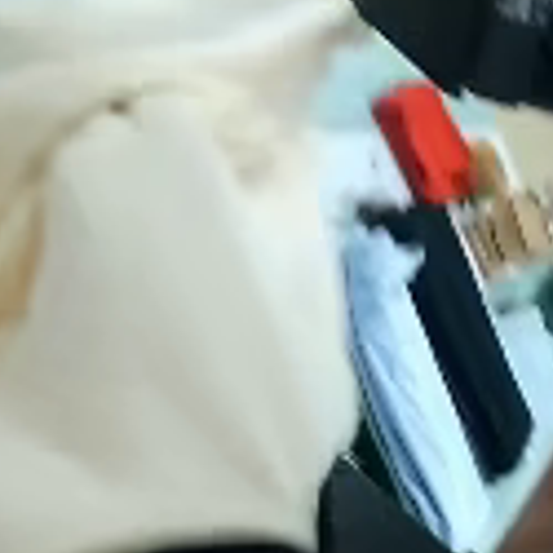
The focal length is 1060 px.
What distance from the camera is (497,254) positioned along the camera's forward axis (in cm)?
162.9

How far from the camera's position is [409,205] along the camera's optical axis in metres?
1.386

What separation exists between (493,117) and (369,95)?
1.874 feet

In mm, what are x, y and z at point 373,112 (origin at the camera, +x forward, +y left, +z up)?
(1426, -130, 218)

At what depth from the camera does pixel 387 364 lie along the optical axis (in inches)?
41.61

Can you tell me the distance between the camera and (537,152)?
2130 mm

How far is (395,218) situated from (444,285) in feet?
0.329

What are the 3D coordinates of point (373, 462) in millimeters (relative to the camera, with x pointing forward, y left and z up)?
(1044, -96, -184)

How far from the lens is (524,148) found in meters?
2.052

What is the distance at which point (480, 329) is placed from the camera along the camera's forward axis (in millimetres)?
1310

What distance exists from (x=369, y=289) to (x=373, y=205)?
252 millimetres

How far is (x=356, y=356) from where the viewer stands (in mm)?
1060

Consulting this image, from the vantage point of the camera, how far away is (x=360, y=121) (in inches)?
54.05

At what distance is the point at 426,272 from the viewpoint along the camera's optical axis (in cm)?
125.4

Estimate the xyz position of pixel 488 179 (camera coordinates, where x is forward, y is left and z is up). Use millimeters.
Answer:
(1650, -330, 152)
